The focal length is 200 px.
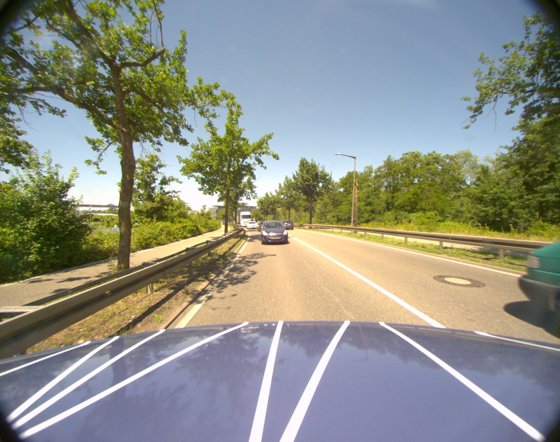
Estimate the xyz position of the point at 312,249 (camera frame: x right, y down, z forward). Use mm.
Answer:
(1660, 1416, 10565)

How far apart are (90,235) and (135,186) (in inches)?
410

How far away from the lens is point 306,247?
451 inches

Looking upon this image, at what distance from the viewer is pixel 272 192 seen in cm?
5128

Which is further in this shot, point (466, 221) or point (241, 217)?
point (241, 217)

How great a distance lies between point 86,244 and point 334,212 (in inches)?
1626

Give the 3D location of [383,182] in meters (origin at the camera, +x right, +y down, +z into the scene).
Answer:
(17.87, -7.08, 34.19)

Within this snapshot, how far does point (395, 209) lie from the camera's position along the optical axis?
28635mm

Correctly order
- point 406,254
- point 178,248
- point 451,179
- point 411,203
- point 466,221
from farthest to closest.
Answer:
point 411,203
point 451,179
point 466,221
point 178,248
point 406,254

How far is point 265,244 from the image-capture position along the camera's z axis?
11919mm

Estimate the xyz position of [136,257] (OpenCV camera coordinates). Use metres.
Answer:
(-6.08, 1.43, 8.24)

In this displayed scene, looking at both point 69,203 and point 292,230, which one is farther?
point 292,230

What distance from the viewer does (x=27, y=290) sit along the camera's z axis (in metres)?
4.41

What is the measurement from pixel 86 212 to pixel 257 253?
6571 millimetres

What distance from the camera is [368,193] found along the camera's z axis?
3338 centimetres

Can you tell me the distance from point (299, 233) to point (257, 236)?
509 cm

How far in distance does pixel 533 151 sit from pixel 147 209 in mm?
29488

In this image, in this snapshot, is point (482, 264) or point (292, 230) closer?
point (482, 264)

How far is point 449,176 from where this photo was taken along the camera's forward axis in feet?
80.4

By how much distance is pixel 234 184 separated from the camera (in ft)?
47.9

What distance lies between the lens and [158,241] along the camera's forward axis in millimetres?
10626

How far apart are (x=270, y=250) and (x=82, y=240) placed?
24.0 feet

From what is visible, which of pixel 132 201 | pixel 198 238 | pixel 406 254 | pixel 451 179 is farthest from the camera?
pixel 451 179
